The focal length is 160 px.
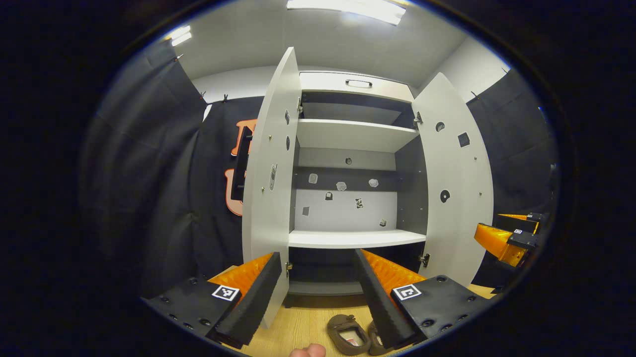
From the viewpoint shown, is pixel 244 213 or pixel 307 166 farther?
pixel 307 166

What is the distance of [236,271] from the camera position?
9.6 centimetres

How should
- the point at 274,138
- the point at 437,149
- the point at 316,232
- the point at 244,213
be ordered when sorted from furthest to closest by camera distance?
the point at 316,232, the point at 437,149, the point at 274,138, the point at 244,213

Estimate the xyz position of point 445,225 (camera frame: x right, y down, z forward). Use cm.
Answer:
(36.4, 14.4, 32.3)

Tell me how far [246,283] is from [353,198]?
65.0 centimetres

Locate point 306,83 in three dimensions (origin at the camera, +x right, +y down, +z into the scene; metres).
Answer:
(-0.041, -0.450, 0.531)

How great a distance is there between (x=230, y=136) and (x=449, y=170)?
1.19 meters

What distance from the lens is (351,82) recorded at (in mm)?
532

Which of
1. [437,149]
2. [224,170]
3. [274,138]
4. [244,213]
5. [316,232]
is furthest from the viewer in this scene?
[224,170]

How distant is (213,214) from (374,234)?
36.23 inches

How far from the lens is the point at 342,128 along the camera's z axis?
556 millimetres

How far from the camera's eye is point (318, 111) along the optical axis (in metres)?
0.69

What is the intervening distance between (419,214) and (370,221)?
0.25 m

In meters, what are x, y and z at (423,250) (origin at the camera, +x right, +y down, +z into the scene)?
(0.364, 0.272, 0.408)

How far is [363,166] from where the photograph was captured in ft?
2.33

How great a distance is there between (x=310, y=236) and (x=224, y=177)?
0.69 meters

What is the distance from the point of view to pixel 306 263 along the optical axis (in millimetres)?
612

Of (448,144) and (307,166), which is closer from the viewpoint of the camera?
(448,144)

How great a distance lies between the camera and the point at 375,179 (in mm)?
704

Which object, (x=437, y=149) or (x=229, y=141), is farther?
(x=229, y=141)

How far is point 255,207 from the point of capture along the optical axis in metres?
0.20

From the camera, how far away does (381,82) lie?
534mm

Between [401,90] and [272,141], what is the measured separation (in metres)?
0.66
